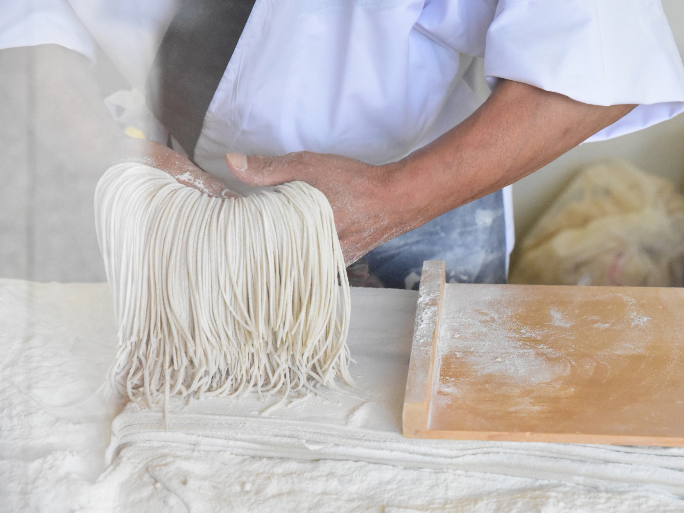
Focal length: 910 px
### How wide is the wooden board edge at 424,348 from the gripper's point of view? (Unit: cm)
2.1 centimetres wide.

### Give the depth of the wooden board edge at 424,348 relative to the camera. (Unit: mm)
874 millimetres or so.

